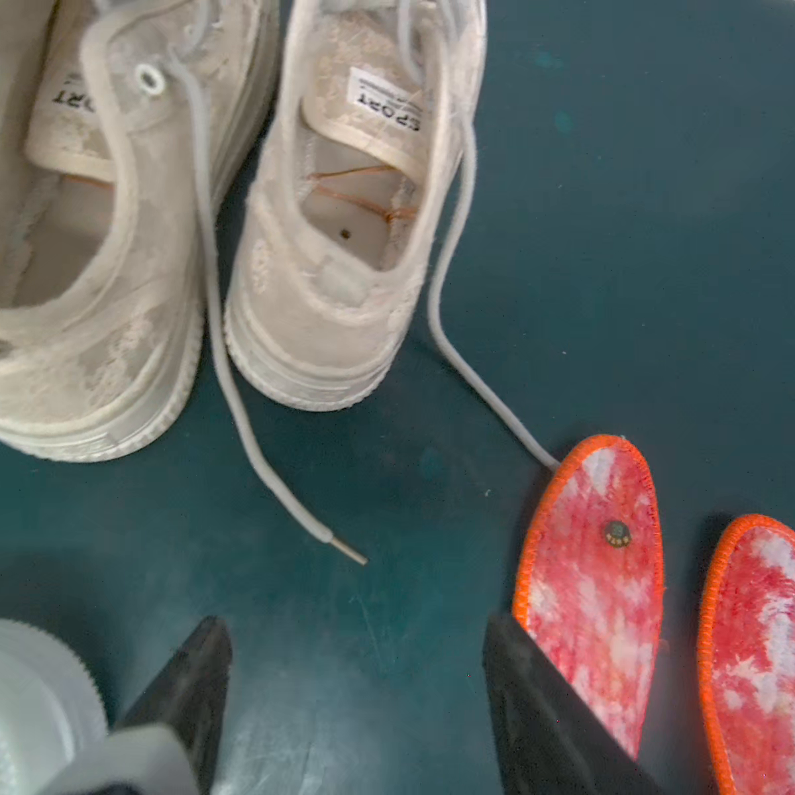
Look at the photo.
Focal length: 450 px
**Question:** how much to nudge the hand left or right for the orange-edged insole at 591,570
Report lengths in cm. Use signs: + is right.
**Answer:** 11.8

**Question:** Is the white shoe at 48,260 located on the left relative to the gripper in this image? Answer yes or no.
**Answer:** Yes

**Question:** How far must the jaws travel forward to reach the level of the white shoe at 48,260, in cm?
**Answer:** 11.7

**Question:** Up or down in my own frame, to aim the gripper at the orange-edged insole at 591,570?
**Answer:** down

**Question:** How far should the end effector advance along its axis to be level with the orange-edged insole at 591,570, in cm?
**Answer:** 9.5

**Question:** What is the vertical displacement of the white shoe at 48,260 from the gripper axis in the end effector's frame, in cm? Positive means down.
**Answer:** -5.2

